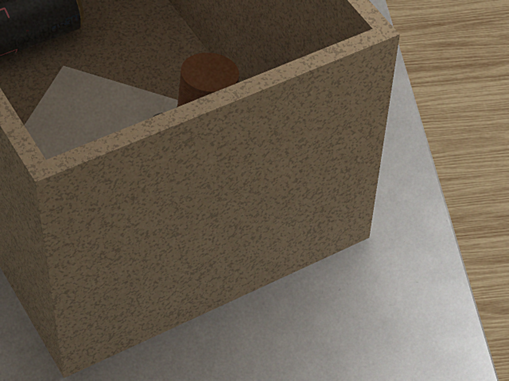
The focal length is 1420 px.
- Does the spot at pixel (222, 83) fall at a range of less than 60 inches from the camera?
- Yes.
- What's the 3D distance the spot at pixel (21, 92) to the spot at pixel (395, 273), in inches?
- Taking depth into account, the spot at pixel (21, 92) and the spot at pixel (395, 273) are 13.8 inches apart.
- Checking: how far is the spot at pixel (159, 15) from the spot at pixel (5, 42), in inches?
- The vector from the spot at pixel (159, 15) to the spot at pixel (5, 42) has a length of 5.7 inches.
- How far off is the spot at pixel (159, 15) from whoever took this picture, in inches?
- The image puts the spot at pixel (159, 15) at a depth of 48.8 inches.
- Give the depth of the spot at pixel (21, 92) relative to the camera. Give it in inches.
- Seen from the camera, the spot at pixel (21, 92) lies at a depth of 46.4 inches.
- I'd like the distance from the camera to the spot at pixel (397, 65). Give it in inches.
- The camera is separated from the spot at pixel (397, 65) by 47.8 inches.
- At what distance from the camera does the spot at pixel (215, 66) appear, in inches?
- The spot at pixel (215, 66) appears at a camera distance of 41.5 inches.
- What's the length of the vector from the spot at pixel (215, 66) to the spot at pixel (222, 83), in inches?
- The spot at pixel (215, 66) and the spot at pixel (222, 83) sit about 0.8 inches from each other.
